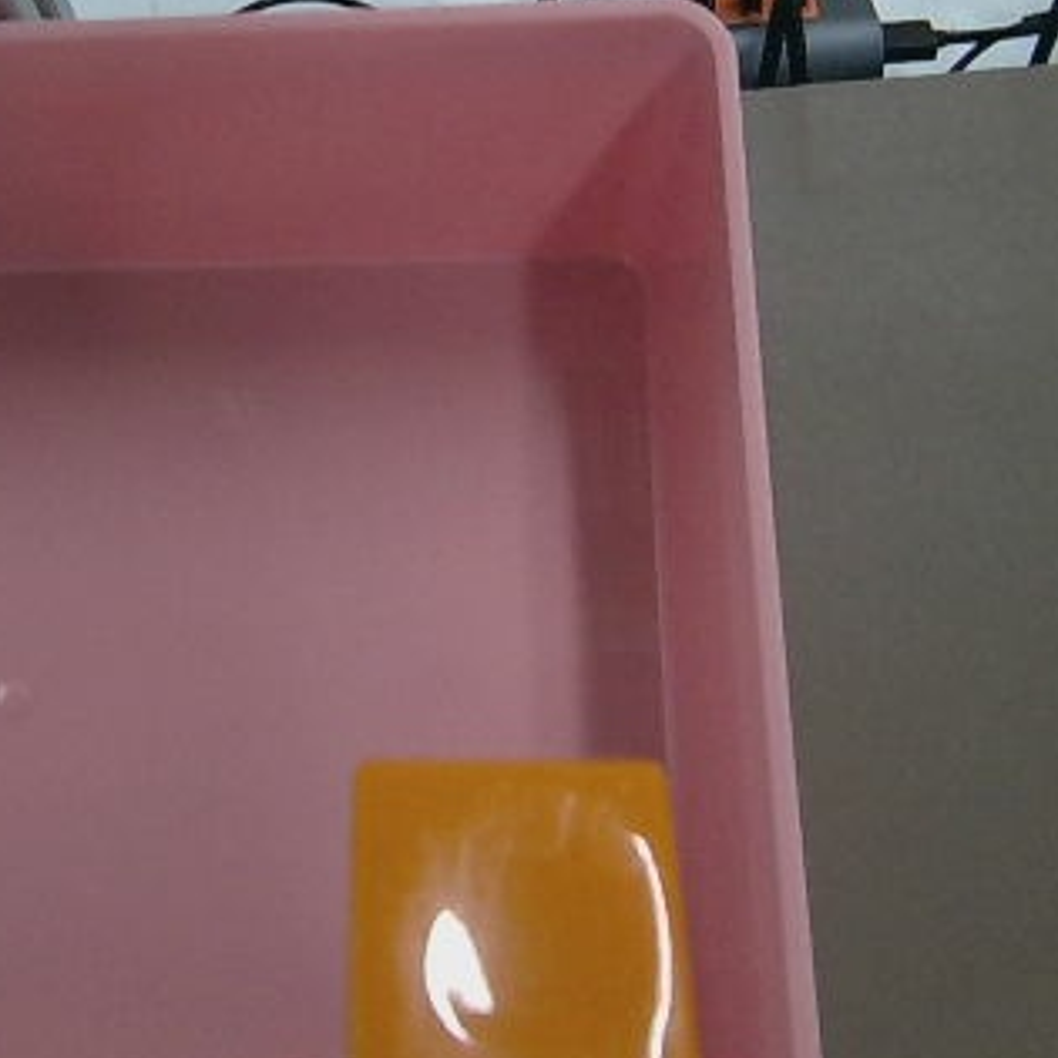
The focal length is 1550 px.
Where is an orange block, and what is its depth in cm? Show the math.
Position in the image: (522, 999)
Edges: (354, 948), (686, 948)
Size in pixels = 686 − 354 = 332 px
Physical size ≈ 2.6 cm
Depth = focal length × physical size ÷ size in pixels = 1550 × 2.6 ÷ 332 = 12.1 cm
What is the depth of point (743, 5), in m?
0.51
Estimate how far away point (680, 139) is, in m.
0.33
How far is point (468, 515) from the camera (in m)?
0.37
